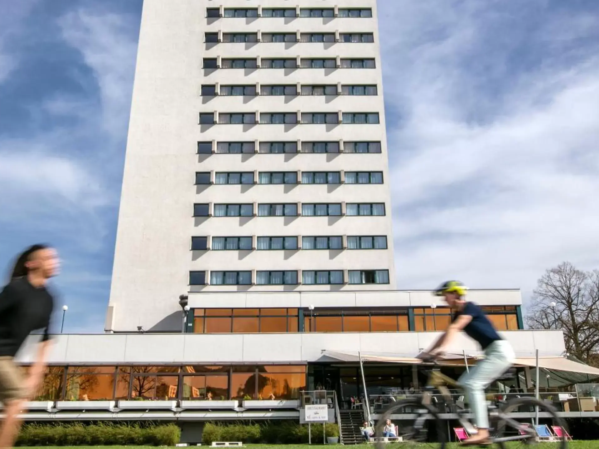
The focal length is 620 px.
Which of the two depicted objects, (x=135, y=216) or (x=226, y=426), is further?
(x=135, y=216)

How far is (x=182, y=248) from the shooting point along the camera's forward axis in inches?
1789

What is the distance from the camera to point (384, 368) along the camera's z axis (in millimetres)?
34862

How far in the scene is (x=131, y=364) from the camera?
3381cm

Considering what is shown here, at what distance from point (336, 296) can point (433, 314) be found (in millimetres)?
6166

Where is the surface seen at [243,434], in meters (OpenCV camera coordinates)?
(-2.46, 9.33, 28.04)

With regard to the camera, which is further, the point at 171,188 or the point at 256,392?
the point at 171,188

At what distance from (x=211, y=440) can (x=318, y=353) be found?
9.48 meters

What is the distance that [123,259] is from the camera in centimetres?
4501

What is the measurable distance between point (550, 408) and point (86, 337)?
101 feet

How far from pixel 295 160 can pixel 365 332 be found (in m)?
17.6

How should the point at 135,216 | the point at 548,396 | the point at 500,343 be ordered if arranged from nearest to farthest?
the point at 500,343 < the point at 548,396 < the point at 135,216

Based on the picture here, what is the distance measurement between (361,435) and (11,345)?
2473cm

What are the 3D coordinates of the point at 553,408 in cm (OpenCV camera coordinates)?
(285, 207, 704)

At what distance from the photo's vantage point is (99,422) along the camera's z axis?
105ft

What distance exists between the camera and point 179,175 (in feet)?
156

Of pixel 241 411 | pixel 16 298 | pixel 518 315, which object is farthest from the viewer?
pixel 518 315

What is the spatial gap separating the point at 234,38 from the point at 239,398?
102 feet

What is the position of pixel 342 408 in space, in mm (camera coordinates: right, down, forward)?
(2278, 9778, 33450)

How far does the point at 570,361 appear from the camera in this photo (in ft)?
112

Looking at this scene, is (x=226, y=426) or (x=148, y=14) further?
(x=148, y=14)

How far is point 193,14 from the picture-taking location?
174ft

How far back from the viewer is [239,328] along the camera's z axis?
1558 inches
